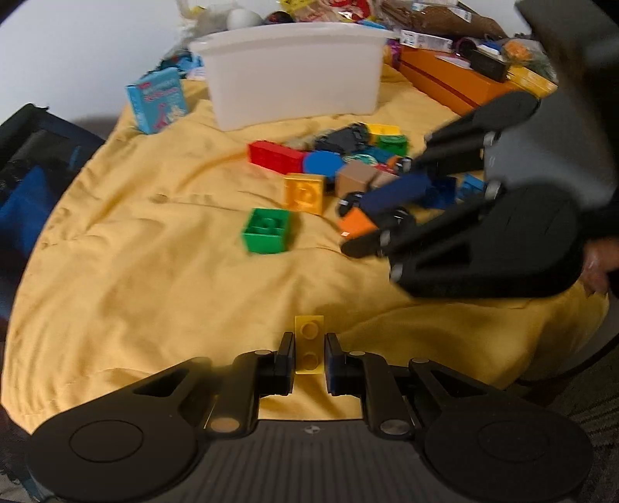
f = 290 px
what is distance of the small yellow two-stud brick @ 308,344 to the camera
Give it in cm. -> 14.7 cm.
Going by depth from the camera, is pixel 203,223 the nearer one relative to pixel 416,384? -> No.
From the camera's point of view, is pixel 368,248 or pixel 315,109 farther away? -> Pixel 315,109.
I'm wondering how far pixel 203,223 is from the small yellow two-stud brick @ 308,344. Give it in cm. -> 15.4 cm.
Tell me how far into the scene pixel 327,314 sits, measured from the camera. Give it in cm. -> 18.9 cm.
